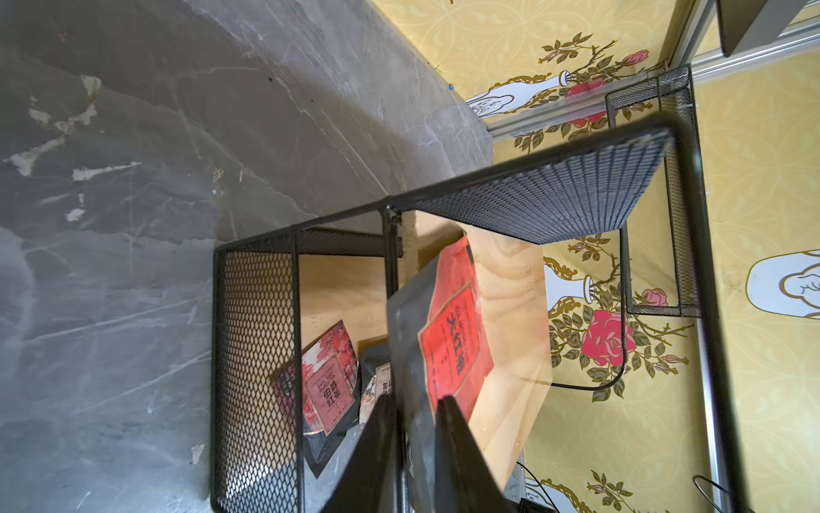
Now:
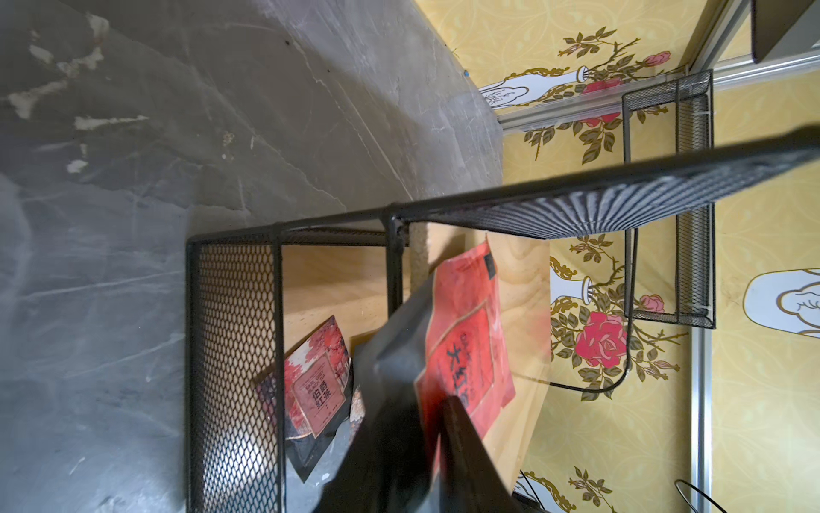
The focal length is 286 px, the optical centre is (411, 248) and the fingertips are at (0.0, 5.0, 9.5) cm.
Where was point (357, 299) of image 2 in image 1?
[363, 306]
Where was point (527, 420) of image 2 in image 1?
[526, 410]
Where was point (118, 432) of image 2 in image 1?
[122, 464]
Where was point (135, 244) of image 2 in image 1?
[133, 282]
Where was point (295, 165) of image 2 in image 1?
[284, 193]
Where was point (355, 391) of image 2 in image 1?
[363, 393]
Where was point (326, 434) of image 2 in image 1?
[336, 434]
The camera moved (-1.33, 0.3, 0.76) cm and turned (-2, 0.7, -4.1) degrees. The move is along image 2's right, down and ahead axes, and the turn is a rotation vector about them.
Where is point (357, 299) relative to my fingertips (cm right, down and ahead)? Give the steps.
In image 1: (363, 306)
Lens distortion: small, but non-square pixels can throw off triangulation
Estimated depth ≈ 27.9 cm
Right of the camera ≈ -5.3 cm
Down from the camera ≈ 4.6 cm
Offset = (right, down, depth) - fingertips = (-5.3, 4.6, 27.9) - (0.0, 5.0, 9.5) = (-5.3, -0.4, 18.4) cm
Between the fingers? no
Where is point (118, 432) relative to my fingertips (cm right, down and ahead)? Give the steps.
In image 1: (122, 464)
Lens distortion: small
With the camera's turn undone = (122, 464) rotated by (2, -0.7, 4.1) degrees = (108, 430)
Parallax in x = 108 - 118 = -10 px
Pixels from centre = 108 - 411 = -303 px
Depth = (focal length · move right - pixels from centre · move ahead) / parallax = (286 · (-1.33) - (-303) · 0.76) / (-10) = (-380.38 - (-230.28)) / (-10) = -150.1 / (-10) = 15.0 cm
Right of the camera ≈ -15.5 cm
Down from the camera ≈ 9.1 cm
Offset = (right, down, depth) - fingertips = (-15.5, 9.1, 15.0) - (0.0, 5.0, 9.5) = (-15.5, 4.1, 5.5) cm
Between the fingers? no
